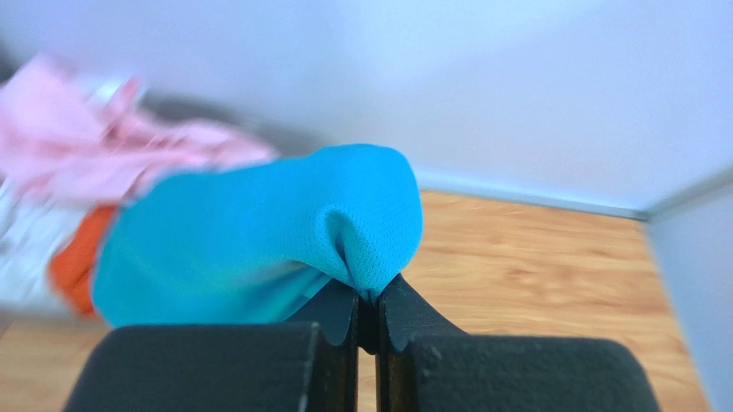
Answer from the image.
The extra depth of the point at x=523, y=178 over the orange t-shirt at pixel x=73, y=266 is 31.6 cm.
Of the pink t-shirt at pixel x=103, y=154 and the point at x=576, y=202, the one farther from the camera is the point at x=576, y=202.
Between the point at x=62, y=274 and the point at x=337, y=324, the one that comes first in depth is the point at x=337, y=324.
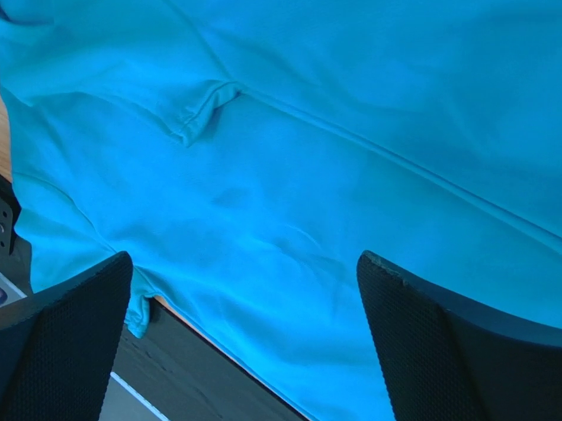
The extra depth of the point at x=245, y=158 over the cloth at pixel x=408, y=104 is 4.2 cm.
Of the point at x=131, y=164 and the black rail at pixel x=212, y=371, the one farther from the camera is the black rail at pixel x=212, y=371.
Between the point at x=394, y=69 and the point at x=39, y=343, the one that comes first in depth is the point at x=39, y=343.
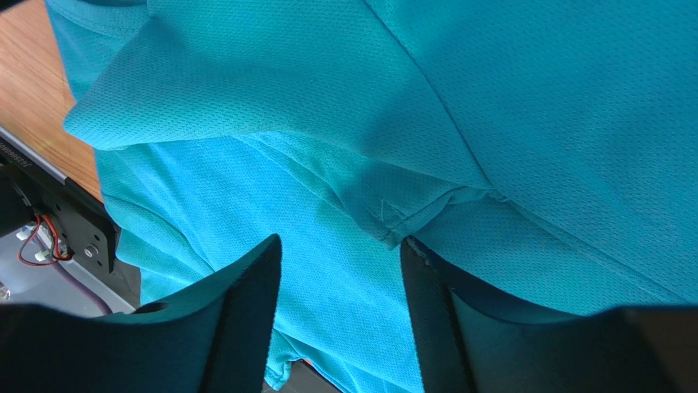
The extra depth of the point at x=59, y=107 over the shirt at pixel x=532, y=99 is 11.9 cm.
